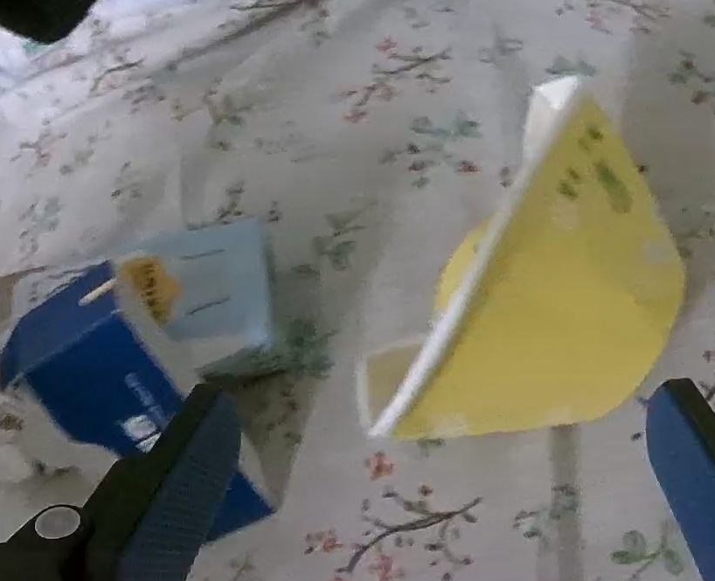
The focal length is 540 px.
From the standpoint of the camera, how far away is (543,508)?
0.572 feet

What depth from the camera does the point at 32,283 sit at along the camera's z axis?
21.1 cm

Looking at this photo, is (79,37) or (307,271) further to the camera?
(79,37)

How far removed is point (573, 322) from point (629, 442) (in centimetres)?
5.0

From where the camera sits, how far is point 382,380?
0.518 ft

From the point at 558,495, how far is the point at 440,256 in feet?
0.312

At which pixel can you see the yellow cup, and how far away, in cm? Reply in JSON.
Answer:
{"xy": [561, 295], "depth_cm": 15.2}

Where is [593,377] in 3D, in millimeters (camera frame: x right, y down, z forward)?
(64, 25, 160)

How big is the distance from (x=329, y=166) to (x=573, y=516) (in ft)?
0.559

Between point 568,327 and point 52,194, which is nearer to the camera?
point 568,327

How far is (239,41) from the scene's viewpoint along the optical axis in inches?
11.50

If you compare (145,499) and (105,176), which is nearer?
(145,499)

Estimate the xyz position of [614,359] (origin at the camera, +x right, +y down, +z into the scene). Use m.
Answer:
(0.070, 0.020, 0.159)

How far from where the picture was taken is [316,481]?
0.690 ft

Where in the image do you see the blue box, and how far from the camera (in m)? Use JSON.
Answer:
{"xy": [115, 374], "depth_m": 0.183}

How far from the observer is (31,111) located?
36.6 centimetres

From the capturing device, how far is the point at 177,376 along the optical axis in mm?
190

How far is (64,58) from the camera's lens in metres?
0.370

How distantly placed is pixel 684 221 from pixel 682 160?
0.026 m
